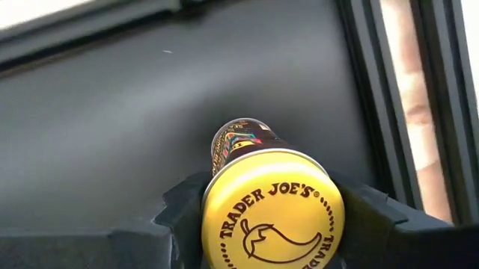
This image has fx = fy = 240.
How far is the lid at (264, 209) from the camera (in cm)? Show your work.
True span ≈ 4.6 cm
Endpoints: (204, 210), (343, 209)
Span in pixels = √((343 - 204)² + (210 - 209)²) = 139 px
Distance from the camera = focal length × true span / span in pixels = 240 × 4.6 / 139 = 7.9 cm
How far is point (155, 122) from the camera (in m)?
0.177
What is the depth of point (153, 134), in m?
0.178
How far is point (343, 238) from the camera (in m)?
0.084
